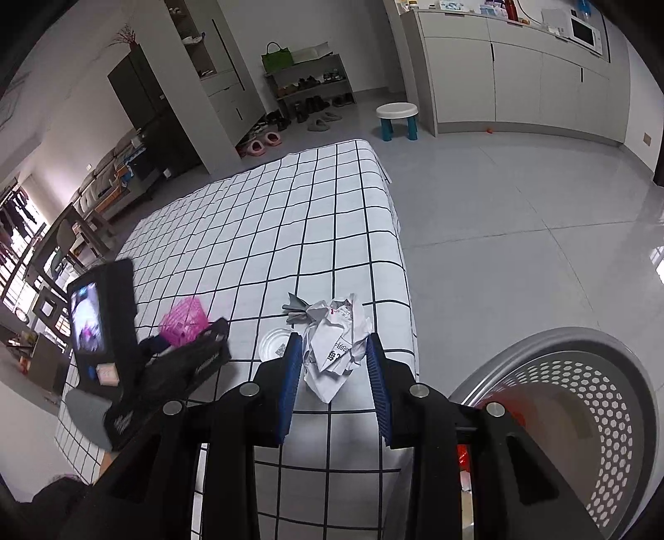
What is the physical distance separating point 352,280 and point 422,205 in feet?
2.757

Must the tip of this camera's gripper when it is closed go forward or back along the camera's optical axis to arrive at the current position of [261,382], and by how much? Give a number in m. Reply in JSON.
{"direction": "back", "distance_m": 0.044}

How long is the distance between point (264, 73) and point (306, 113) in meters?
0.768

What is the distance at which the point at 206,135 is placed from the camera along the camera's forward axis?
1626 millimetres

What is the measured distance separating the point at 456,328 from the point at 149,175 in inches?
127.60

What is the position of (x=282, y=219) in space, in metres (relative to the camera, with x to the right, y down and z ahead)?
(-0.071, -0.091, 0.348)

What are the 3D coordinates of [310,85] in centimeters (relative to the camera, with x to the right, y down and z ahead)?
(-22.9, -202.8, 203.0)

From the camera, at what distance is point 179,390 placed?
0.438ft

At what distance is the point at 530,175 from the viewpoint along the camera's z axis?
89.4cm

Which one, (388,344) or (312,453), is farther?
(388,344)

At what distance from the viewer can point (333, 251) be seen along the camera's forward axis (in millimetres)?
280

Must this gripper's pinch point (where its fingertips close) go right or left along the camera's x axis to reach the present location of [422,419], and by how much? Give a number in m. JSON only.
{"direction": "right", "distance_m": 0.025}

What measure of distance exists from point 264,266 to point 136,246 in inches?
18.15

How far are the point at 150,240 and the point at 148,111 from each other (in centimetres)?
261.2

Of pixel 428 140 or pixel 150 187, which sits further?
pixel 150 187

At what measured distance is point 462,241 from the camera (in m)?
0.792

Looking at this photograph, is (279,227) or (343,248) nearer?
(343,248)

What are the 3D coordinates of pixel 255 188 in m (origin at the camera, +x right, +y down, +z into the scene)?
(-0.144, -0.176, 0.437)

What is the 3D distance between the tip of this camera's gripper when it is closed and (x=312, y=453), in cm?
9.8

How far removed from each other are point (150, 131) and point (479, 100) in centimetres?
308.9

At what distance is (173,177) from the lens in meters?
2.505

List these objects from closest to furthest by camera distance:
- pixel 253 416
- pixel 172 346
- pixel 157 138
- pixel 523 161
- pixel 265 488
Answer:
pixel 253 416, pixel 265 488, pixel 172 346, pixel 523 161, pixel 157 138

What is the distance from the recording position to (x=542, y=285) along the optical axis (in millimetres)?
601

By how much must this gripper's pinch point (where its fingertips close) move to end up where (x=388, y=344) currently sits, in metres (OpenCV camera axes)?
(0.043, 0.012, 0.068)

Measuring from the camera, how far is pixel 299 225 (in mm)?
326

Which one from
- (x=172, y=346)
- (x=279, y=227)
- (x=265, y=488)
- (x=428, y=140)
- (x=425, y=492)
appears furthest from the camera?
(x=428, y=140)

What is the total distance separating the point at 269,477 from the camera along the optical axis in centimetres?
15.4
